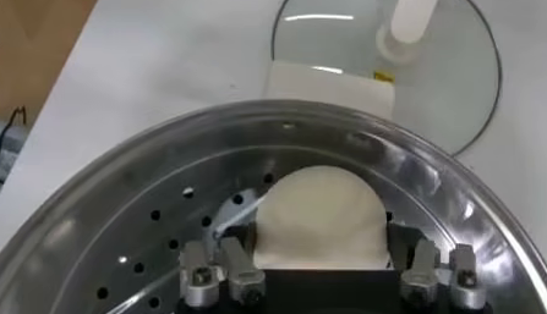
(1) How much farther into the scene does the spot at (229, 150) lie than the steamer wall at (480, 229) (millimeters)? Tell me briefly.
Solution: Roughly 40 millimeters farther from the camera.
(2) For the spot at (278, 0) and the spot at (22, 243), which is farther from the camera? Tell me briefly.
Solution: I think the spot at (278, 0).
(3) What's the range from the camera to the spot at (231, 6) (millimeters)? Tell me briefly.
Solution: Roughly 484 millimeters.
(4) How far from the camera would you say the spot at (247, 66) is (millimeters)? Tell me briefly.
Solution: It's 463 millimeters away.
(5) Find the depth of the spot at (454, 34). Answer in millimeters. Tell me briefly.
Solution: Somewhere near 477 millimeters.
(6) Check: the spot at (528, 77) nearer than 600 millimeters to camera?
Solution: yes
